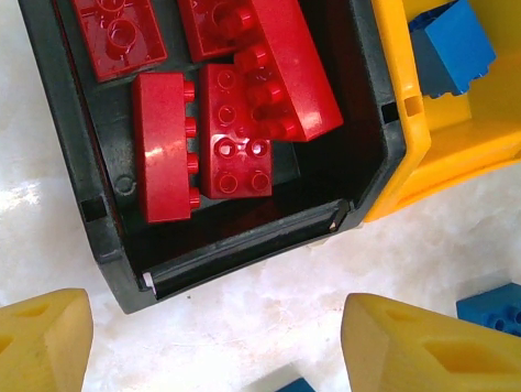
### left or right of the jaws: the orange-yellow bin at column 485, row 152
Right, no doubt.

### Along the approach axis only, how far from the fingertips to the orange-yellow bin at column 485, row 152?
Approximately 0.129m.

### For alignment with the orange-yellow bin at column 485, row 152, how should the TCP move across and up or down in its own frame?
It's 0.137m right and 0.022m down in the gripper's frame.

